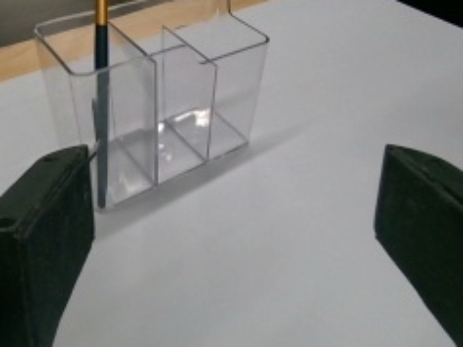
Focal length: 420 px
Operator: Compared to 9 centimetres, is the organizer seen at (182, 73) wider? Answer yes or no.
Robot: Yes.
Operator: For this image, determine the depth of the organizer seen at (182, 73). Answer in a sentence.
Robot: The depth is 23.0 centimetres.
